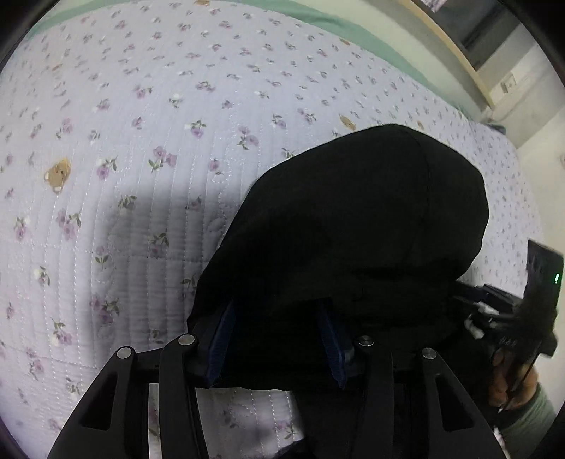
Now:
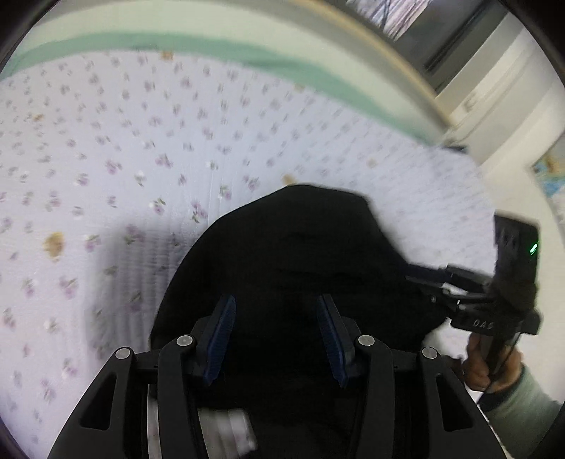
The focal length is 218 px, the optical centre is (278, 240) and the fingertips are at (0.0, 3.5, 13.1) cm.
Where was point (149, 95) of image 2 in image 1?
[183, 34]
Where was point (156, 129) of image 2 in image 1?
[194, 61]
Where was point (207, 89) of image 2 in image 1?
[249, 32]
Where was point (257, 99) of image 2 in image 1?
[304, 46]
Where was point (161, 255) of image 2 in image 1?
[197, 185]
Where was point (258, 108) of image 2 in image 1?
[306, 53]
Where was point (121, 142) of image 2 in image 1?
[152, 71]
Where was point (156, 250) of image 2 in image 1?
[190, 179]
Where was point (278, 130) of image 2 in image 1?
[329, 75]
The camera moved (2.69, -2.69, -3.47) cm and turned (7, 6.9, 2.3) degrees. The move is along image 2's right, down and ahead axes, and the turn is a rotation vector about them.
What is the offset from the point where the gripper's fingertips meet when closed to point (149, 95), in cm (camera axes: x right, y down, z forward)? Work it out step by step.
In image 1: (183, 34)
Lens distortion: too large to triangulate
Estimated depth ≈ 18.6 cm
Right of the camera ≈ -15.7 cm
Down from the camera ≈ -17.6 cm
Offset = (right, down, depth) - fingertips = (-15.7, -17.6, 18.6) - (0.0, 3.5, 13.1) = (-15.7, -21.1, 5.5) cm
Is that point where the fingertips would close? no
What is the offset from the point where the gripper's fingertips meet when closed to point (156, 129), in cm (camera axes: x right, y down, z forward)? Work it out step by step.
In image 1: (194, 61)
Lens distortion: too large to triangulate
Estimated depth ≈ 18.0 cm
Right of the camera ≈ -12.7 cm
Down from the camera ≈ -11.6 cm
Offset = (right, down, depth) - fingertips = (-12.7, -11.6, 18.0) - (0.0, 3.5, 13.1) = (-12.7, -15.1, 4.9) cm
Is that point where the fingertips would close? no
